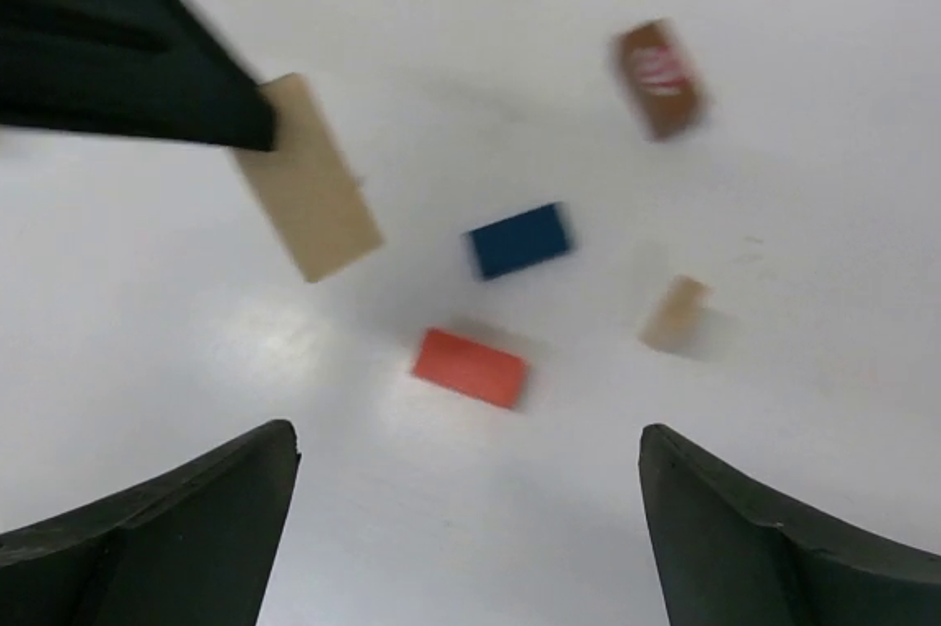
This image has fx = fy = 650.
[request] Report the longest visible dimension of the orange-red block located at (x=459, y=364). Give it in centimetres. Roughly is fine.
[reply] 6 centimeters
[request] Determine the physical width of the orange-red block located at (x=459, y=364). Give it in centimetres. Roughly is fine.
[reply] 3 centimeters
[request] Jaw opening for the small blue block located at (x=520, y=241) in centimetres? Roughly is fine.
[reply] 3 centimeters
